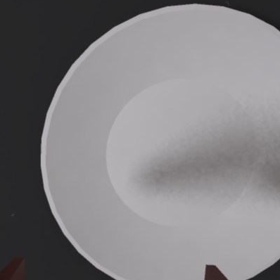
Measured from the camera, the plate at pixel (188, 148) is 20 cm away.
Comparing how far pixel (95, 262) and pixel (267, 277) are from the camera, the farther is pixel (267, 277).
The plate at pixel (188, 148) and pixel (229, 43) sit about 7 cm from each other.
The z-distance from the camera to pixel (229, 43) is 18 cm.
